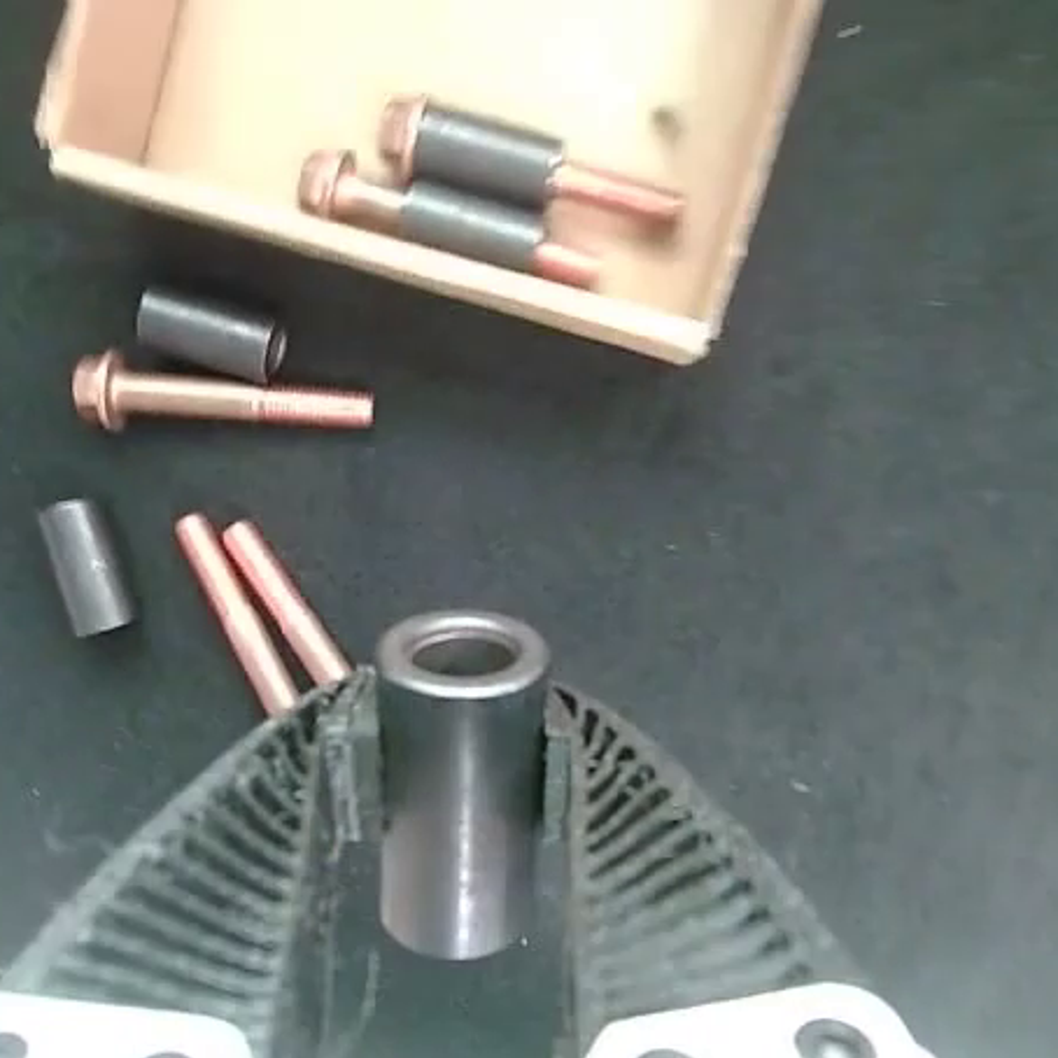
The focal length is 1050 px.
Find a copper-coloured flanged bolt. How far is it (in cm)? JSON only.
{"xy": [110, 395], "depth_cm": 28.1}
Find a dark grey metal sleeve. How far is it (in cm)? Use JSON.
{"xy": [448, 840], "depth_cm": 12.1}
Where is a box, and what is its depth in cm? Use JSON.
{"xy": [185, 106], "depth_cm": 28.1}
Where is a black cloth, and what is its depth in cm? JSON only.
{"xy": [889, 558], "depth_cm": 27.4}
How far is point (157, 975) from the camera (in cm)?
8.5
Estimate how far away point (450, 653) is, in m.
0.130
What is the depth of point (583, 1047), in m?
0.079
